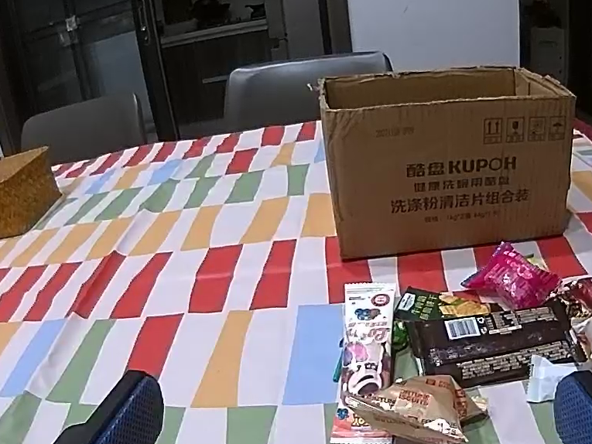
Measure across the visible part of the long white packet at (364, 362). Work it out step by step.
Physical size ~ 3.5 cm
Edge pixels: (341, 362), (392, 364)
Apparent size = sqrt((392 - 341)**2 + (364 - 362)**2) = 51 px
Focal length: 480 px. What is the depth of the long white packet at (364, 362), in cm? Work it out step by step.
Distance from the camera = focal length * physical size / apparent size = 480 * 3.5 / 51 = 32.9 cm
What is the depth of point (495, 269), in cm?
38.1
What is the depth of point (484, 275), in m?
0.394
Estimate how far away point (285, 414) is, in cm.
30.9
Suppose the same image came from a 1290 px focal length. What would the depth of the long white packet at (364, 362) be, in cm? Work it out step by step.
Distance from the camera = focal length * physical size / apparent size = 1290 * 3.5 / 51 = 88.5 cm
